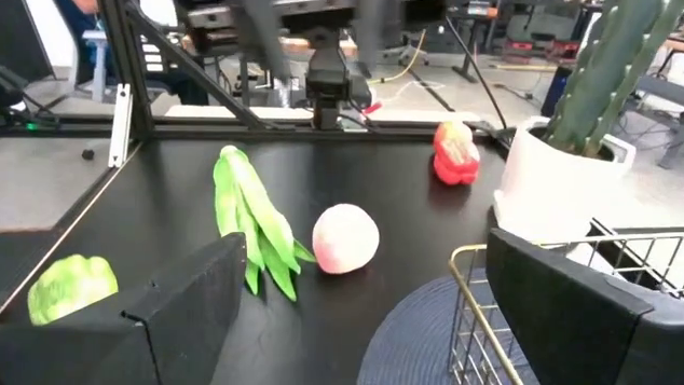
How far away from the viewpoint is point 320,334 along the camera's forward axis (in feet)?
1.116

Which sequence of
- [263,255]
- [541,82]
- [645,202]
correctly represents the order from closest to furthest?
1. [263,255]
2. [645,202]
3. [541,82]

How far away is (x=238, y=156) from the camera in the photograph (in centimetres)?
53.3

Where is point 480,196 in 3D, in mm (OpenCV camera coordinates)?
(226, 7, 571)

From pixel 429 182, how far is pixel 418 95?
10.408ft

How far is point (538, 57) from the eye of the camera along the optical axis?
434.4 centimetres

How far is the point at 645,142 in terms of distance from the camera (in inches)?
115.29

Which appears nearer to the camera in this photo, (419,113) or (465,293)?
(465,293)

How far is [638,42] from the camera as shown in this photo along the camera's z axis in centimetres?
34.5

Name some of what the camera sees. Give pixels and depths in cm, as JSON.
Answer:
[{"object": "pink peach", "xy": [345, 238], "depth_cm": 38.2}]

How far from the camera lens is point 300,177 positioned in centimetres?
58.7

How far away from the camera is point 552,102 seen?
316.6 centimetres

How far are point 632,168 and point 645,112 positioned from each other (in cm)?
78.9

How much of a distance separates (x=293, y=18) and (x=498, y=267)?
0.219 meters

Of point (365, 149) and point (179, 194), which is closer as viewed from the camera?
point (179, 194)

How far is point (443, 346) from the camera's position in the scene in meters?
0.337

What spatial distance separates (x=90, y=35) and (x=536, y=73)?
176.77 inches

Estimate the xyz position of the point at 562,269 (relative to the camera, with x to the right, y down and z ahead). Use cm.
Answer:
(4.9, 1.7, 7.7)
